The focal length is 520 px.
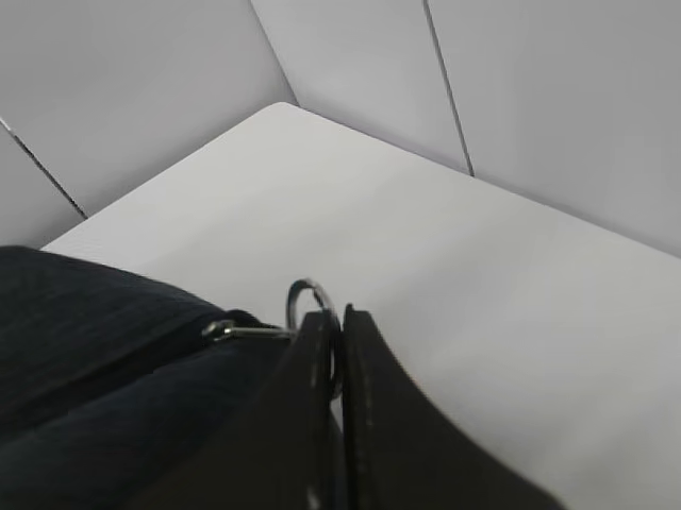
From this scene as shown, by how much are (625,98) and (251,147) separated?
459mm

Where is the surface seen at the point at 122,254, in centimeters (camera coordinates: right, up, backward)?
(-23.8, -2.1, -56.7)

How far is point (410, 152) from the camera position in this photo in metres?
0.485

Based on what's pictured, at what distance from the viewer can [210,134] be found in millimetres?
758

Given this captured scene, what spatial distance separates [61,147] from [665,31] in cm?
67.6

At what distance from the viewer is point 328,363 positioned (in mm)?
93

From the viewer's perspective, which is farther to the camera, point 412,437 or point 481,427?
point 481,427

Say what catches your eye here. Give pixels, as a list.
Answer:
- ring [310,299]

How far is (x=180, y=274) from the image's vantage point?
1.584 ft

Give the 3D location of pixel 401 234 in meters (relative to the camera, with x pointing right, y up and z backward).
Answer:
(0.045, 0.001, -0.398)

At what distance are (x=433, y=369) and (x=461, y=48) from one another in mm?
207

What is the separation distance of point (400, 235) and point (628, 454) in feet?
0.704

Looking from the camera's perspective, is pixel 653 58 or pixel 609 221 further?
pixel 609 221

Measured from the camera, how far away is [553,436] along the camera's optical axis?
23.8 centimetres

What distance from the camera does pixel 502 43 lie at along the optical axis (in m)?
0.311

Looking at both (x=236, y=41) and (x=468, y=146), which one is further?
(x=236, y=41)

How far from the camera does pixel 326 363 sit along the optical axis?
9.3 centimetres

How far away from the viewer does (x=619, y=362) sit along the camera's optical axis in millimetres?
253
